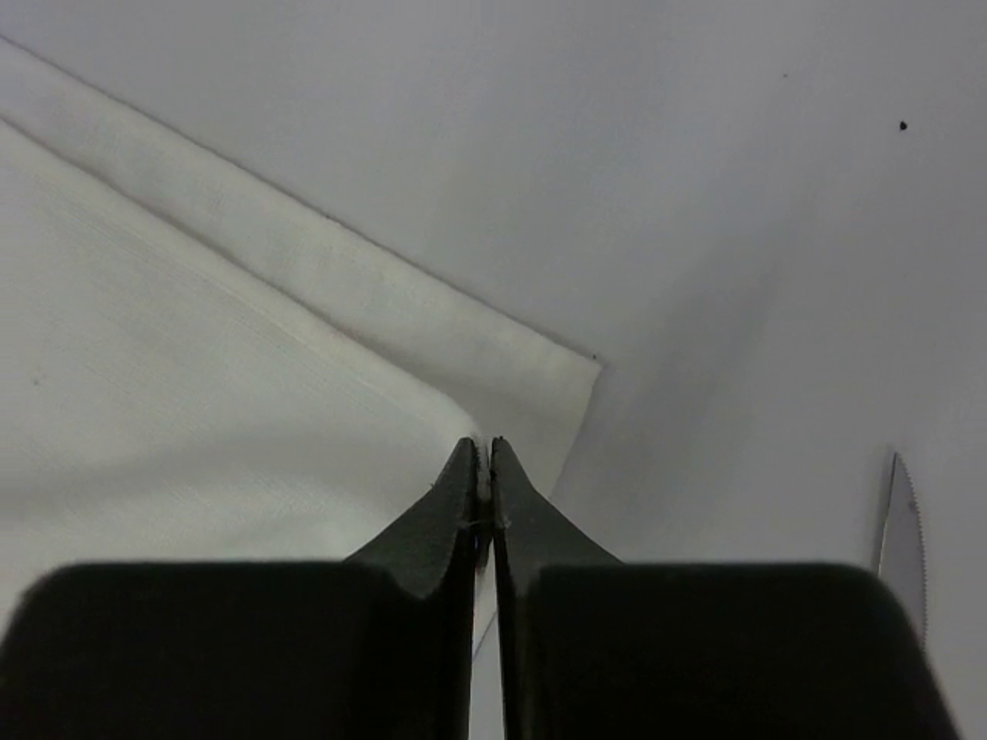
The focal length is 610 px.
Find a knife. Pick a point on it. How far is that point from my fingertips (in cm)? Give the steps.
Where the fingertips would meet: at (482, 455), depth ≈ 14.9 cm
Knife: at (902, 540), depth ≈ 17.8 cm
Forward = object depth - fingertip depth = 17.8 - 14.9 = 2.9 cm
Right of the fingertips ≈ 12.5 cm
Down from the fingertips ≈ 3.0 cm
Total distance = √(forward² + right² + down²) = √(2.9² + 12.5² + 3.0²) = 13.2 cm
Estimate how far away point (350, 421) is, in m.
0.183
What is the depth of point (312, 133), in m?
0.178
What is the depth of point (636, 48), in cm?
17.2
